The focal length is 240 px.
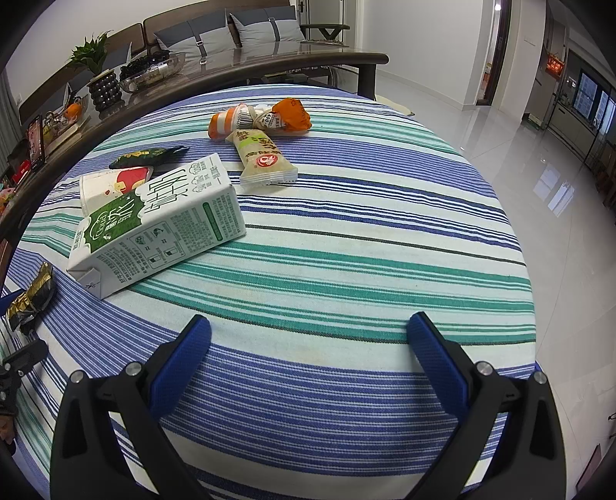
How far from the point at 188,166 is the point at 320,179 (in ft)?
0.322

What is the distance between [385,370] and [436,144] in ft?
0.805

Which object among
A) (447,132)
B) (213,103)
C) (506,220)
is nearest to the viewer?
(506,220)

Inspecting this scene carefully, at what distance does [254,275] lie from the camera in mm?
129

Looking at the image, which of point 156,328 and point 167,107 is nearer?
point 156,328

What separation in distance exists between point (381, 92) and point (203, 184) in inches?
82.30

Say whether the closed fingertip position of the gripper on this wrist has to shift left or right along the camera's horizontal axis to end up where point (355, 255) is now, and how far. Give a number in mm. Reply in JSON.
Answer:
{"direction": "right", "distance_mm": 26}

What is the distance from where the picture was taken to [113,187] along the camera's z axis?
15.5 centimetres

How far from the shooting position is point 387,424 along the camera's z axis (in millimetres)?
83

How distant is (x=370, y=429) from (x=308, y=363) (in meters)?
0.044

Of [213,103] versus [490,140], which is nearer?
[213,103]

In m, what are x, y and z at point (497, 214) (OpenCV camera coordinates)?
(0.169, -0.035, 0.159)

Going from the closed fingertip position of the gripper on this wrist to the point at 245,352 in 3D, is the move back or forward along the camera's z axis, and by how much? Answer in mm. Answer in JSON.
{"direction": "back", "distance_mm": 25}

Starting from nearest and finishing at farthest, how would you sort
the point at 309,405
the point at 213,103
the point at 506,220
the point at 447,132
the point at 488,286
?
the point at 309,405
the point at 488,286
the point at 506,220
the point at 213,103
the point at 447,132

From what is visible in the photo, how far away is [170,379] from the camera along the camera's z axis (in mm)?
67

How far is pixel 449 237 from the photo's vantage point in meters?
0.144

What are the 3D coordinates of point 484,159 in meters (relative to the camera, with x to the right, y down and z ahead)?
(1.089, -0.583, 1.072)

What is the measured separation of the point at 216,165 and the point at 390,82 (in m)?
2.527

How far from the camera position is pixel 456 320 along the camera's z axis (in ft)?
0.361

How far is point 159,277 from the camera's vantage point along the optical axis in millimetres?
128

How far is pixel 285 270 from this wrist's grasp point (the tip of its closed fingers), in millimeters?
31

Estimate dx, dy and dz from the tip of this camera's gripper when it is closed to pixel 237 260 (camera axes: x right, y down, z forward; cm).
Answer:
(-4.3, -3.3, 0.6)

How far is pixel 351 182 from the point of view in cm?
17.4

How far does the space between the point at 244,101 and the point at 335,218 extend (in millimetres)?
287

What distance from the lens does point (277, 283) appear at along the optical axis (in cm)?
12.6

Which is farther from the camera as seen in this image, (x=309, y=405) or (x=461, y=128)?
(x=461, y=128)

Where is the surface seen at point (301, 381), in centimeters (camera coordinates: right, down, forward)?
(-0.3, 5.8, 9.7)
